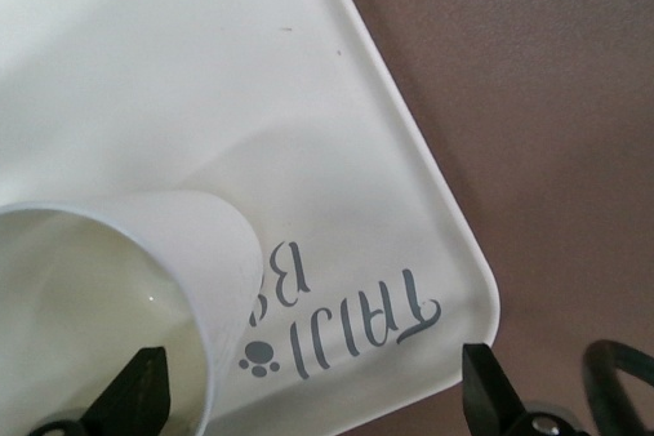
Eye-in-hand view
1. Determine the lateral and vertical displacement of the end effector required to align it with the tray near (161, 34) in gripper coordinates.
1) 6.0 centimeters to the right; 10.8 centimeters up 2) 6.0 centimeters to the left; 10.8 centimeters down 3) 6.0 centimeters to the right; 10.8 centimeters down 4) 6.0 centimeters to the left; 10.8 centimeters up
4)
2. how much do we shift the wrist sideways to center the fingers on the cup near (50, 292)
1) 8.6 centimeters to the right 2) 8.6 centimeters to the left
2)
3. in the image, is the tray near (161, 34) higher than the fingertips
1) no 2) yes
2)
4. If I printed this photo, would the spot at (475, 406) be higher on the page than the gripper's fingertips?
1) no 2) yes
1)
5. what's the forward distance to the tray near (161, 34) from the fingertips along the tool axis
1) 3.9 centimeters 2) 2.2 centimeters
1)
